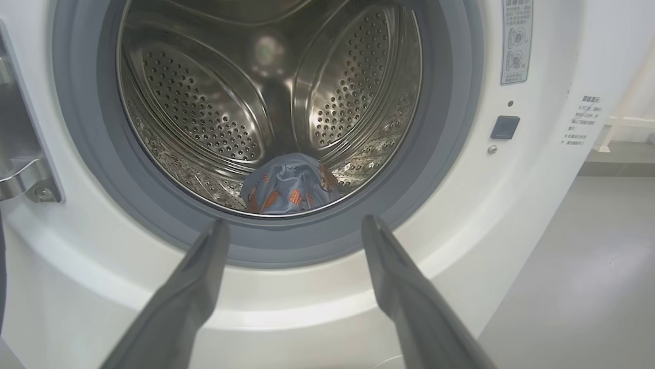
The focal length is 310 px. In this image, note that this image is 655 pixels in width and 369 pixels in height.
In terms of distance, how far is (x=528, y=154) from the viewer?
302mm

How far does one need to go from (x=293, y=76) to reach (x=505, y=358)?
63.6cm

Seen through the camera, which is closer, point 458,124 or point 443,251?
point 458,124

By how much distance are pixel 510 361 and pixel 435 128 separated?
0.523m

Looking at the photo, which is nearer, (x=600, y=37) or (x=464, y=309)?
(x=600, y=37)

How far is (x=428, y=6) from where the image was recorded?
226mm

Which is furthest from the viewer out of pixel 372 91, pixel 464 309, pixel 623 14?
pixel 372 91

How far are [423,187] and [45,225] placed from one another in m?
0.349

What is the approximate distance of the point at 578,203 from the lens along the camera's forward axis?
3.522 feet

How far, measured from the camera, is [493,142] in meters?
0.299

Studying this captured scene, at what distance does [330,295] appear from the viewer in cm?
37.7

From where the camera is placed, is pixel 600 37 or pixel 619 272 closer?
pixel 600 37

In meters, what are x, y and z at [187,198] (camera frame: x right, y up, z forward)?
(-0.155, -0.016, 0.331)

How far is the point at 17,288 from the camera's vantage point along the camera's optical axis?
0.263 metres

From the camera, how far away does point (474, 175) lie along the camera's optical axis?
12.48 inches

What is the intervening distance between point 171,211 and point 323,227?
0.521 ft

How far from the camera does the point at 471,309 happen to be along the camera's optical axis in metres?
0.416

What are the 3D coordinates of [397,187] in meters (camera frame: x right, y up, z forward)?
(0.070, -0.003, 0.323)

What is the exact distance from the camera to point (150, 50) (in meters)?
0.479

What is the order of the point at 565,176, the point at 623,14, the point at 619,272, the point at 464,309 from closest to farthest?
the point at 623,14
the point at 565,176
the point at 464,309
the point at 619,272

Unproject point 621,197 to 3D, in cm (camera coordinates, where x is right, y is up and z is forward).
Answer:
(102.9, -4.7, 113.0)

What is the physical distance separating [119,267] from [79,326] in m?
0.090

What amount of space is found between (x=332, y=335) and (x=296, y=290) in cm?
8.0
